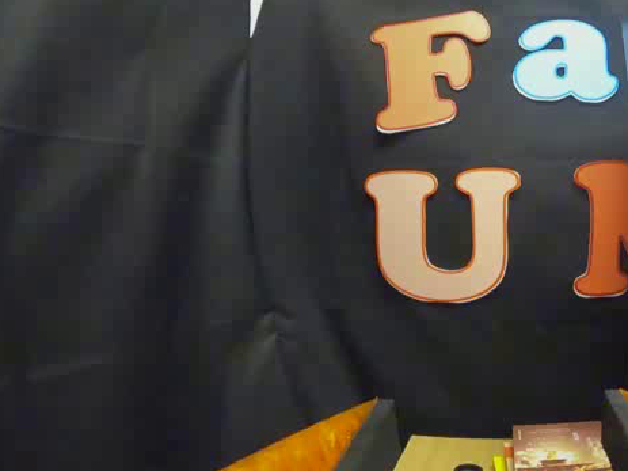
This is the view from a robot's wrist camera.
Q: Could you check if the spot at (x=414, y=10) is closer to the camera than 220 cm? True or false?
A: True.
Q: What's the distance from my viewpoint to the spot at (x=354, y=261)? (in centimetres) Just the number.
A: 96.2
Q: Of the two, the spot at (x=490, y=257) and the spot at (x=289, y=45), which is closest to the camera?
A: spot at (x=490, y=257)
Q: Compared with the spot at (x=143, y=99), is the spot at (x=624, y=456) farther from the camera? True or false?
A: False.
Q: How far does the spot at (x=624, y=456) sit from the spot at (x=143, y=99)? (in centimetres) Just the number.
A: 85.3
